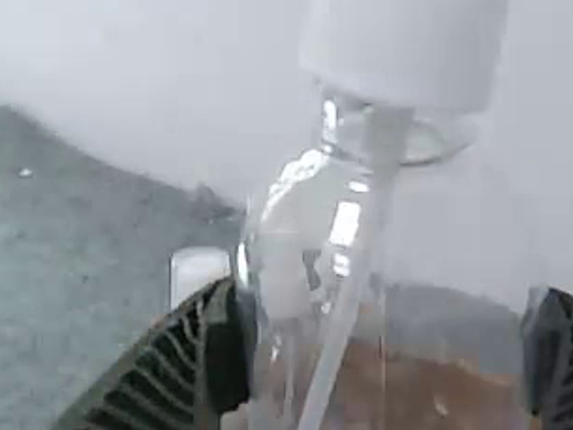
Query: Say the depth of the spot at x=29, y=203.
(A) 671 mm (B) 310 mm (C) 66 mm (D) 144 mm
Result: (A)
Query: Say the depth of the spot at x=128, y=412.
(A) 102 mm (B) 169 mm
Result: (A)
Query: Say the depth of the spot at x=506, y=83.
(A) 490 mm (B) 186 mm (C) 796 mm (D) 302 mm
Result: (A)
Query: Say the depth of the spot at x=171, y=34.
(A) 647 mm (B) 347 mm (C) 186 mm (D) 1205 mm
Result: (A)
Query: Say the depth of the spot at x=526, y=102.
(A) 874 mm (B) 487 mm
Result: (B)
